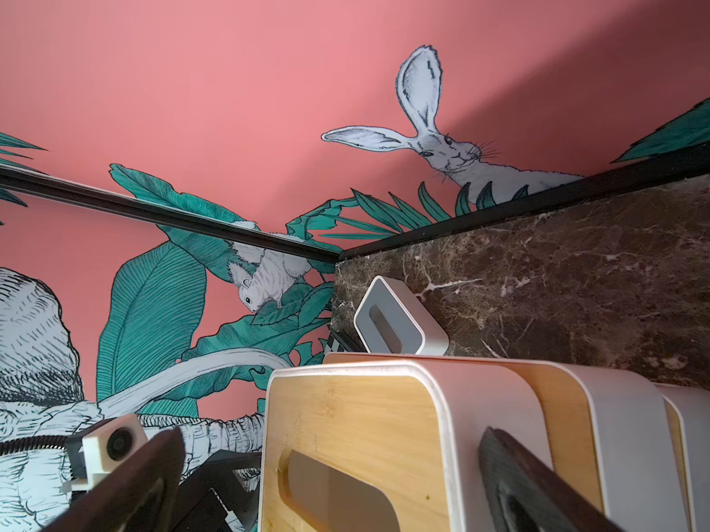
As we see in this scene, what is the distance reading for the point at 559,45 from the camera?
24.0 cm

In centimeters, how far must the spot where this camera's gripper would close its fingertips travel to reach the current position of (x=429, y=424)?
3.5

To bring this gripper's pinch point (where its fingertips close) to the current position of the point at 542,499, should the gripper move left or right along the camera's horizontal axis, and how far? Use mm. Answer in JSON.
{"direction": "right", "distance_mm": 50}

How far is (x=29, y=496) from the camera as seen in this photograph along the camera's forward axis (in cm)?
49.0

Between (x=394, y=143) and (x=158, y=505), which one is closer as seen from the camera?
(x=158, y=505)

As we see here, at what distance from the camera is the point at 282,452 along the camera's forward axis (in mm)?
192

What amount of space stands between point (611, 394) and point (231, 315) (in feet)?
2.428

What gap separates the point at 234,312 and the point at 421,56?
26.07 inches

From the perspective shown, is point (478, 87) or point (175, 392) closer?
point (478, 87)

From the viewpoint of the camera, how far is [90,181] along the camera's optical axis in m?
0.548

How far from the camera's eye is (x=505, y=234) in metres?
0.468

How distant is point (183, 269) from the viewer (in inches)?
26.86

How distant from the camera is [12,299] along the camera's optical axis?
1.654ft

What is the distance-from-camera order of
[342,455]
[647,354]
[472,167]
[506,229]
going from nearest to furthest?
[342,455] → [647,354] → [472,167] → [506,229]

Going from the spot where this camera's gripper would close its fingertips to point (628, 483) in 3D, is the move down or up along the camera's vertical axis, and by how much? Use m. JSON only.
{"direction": "down", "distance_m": 0.026}

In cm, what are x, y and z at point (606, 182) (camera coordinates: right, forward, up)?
(29.9, 39.2, 9.3)

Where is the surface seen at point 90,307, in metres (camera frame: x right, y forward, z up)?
(-0.556, 0.572, -0.080)

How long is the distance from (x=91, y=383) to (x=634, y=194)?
0.921 metres

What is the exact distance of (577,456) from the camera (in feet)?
0.394

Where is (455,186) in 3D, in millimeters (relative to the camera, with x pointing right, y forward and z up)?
(147, 466, 110)

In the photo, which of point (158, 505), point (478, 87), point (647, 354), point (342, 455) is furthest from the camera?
point (647, 354)

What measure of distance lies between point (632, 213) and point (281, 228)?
0.609 meters

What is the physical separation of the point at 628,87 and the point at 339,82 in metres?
0.244

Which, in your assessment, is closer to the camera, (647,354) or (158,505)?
(158,505)

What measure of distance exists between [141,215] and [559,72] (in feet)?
2.442

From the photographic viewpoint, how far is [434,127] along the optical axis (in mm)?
348

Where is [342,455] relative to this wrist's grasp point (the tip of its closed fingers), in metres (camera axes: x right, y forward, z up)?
(0.002, 0.048, -0.032)
